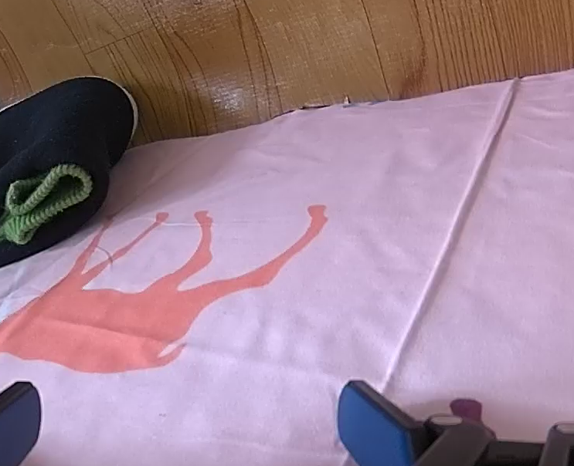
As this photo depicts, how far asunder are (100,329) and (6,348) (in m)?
0.058

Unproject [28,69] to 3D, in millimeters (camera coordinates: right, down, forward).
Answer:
(-249, -165, 517)

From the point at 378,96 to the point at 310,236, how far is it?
0.182 meters

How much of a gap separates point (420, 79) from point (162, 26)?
0.207m

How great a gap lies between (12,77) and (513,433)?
55.5 centimetres

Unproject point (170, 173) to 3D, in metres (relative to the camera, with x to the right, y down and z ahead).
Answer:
(-0.081, -0.042, 0.401)

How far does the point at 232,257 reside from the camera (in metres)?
0.268

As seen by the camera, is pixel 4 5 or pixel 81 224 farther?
pixel 4 5

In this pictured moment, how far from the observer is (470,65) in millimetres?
368

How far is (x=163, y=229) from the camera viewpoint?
0.320 meters

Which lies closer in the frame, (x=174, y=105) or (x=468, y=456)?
(x=468, y=456)

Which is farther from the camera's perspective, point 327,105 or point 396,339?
point 327,105

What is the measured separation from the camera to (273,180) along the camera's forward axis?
12.92 inches

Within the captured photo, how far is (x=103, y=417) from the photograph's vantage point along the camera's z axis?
19.7 centimetres

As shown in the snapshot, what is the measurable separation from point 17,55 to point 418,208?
443 millimetres

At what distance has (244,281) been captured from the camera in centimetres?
24.9

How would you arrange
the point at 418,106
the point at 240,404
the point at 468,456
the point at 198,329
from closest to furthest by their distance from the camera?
the point at 468,456, the point at 240,404, the point at 198,329, the point at 418,106

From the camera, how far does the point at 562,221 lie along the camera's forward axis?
0.210m

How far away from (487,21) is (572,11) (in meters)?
0.059

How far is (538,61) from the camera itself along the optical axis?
0.346 meters

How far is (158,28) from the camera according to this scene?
44.3 centimetres

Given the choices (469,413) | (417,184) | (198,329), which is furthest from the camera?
(417,184)

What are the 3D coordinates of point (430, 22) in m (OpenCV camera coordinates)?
(0.100, -0.139, 0.363)
